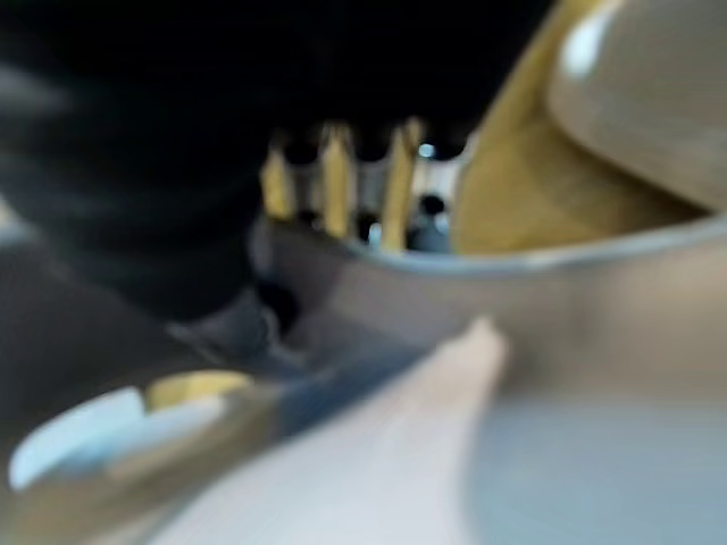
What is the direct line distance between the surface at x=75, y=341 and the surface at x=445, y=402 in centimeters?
11

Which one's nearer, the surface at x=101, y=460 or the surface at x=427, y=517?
surface at x=427, y=517

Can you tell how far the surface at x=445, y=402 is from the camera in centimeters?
10

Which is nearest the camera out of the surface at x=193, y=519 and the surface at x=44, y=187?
surface at x=44, y=187

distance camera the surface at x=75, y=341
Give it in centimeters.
10

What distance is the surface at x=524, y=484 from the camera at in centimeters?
8

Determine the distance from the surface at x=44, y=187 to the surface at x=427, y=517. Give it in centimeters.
10

